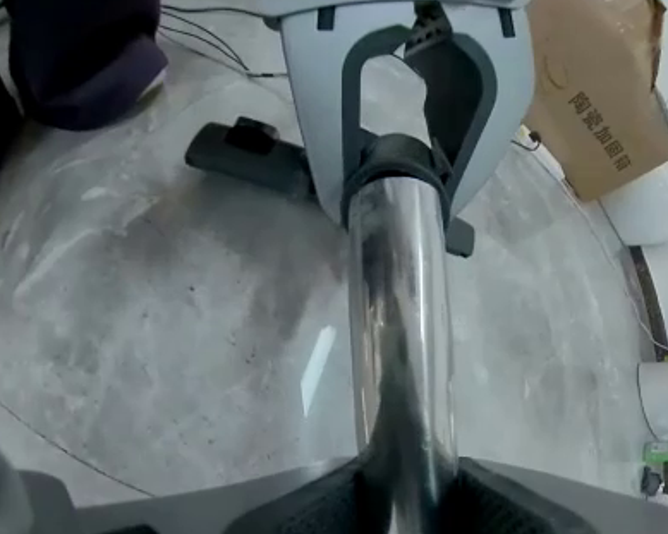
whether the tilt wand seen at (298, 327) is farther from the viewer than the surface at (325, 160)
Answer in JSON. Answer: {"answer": null}
Where in the image can you see the tube? Answer in JSON. Answer: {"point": [407, 531]}
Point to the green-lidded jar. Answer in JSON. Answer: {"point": null}
